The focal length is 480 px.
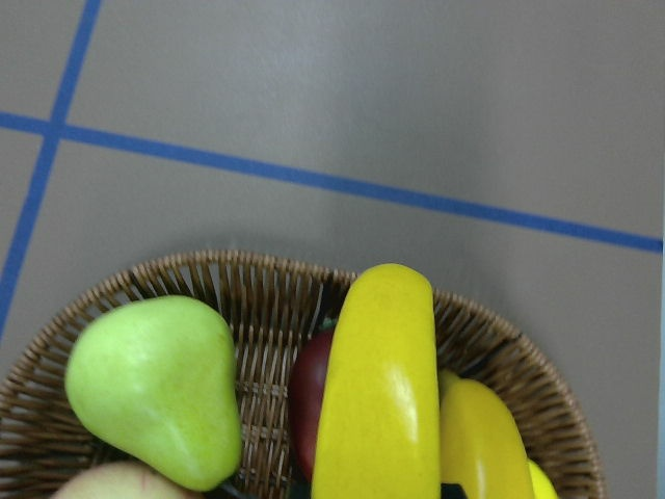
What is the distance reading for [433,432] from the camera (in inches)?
5.79

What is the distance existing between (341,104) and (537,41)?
150mm

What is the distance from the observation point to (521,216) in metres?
0.313

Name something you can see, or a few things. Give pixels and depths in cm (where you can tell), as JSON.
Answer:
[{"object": "banana", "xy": [378, 396], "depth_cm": 15.1}, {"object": "red apple", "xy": [310, 400]}, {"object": "basket", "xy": [259, 277], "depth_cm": 25.5}, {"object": "green pear", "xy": [155, 385], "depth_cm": 20.6}]

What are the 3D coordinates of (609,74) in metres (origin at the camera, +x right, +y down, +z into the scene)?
(0.196, -0.123, 0.339)

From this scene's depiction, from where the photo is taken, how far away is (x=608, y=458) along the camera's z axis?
0.950ft

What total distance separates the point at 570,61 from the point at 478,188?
12.0 cm

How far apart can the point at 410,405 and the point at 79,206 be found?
0.236 m

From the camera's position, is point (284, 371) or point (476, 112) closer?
point (284, 371)

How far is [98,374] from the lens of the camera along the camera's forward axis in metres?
0.207

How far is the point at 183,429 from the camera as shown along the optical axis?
206 millimetres

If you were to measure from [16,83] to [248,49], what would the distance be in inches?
5.74

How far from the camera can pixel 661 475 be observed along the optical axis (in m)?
0.291

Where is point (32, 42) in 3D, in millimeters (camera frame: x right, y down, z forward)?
(-190, -131, 303)

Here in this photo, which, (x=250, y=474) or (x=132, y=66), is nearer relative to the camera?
(x=250, y=474)

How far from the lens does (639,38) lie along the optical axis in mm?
347

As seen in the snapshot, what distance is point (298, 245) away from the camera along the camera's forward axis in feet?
0.970

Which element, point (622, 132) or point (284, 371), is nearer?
point (284, 371)
